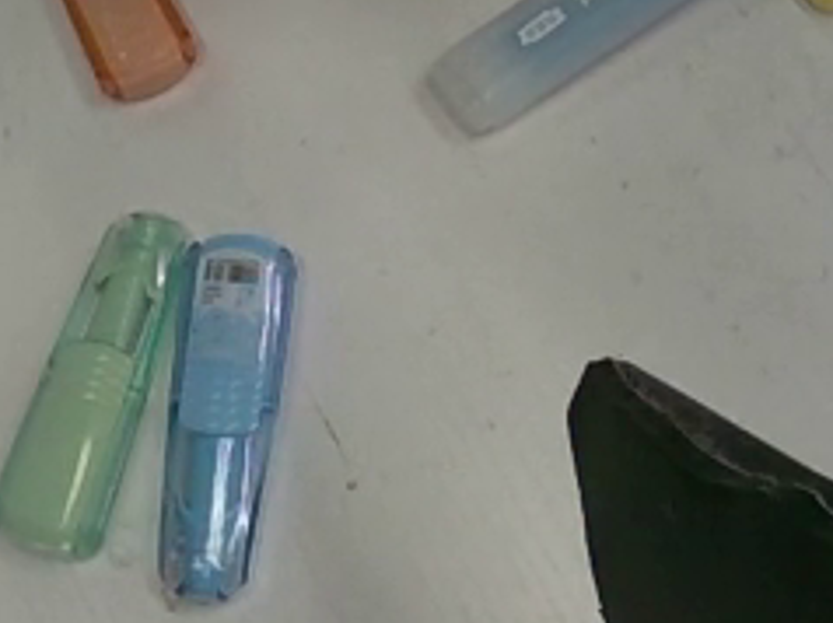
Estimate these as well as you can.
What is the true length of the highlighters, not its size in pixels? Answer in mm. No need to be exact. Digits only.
85

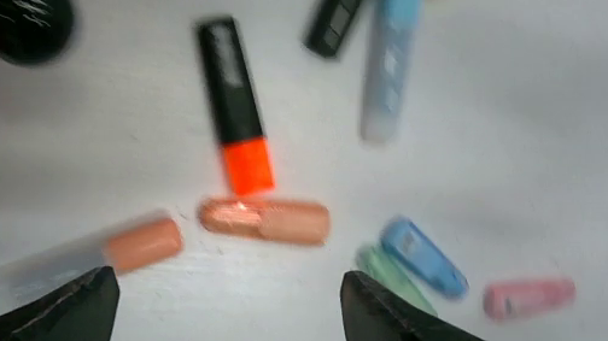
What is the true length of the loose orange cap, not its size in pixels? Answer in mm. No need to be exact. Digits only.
85

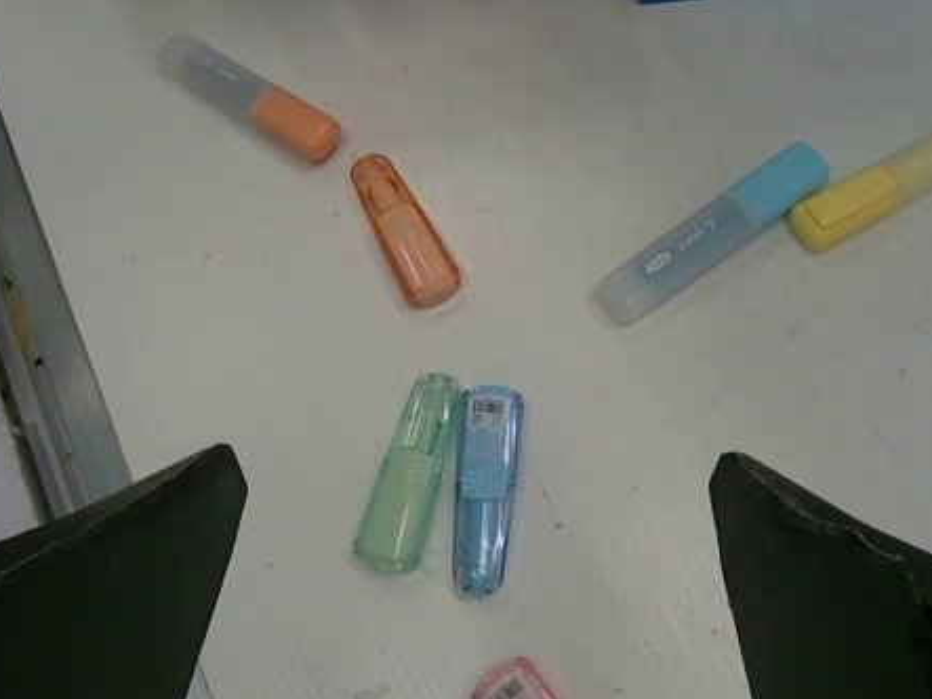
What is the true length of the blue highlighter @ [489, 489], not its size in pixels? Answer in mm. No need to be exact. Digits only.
85

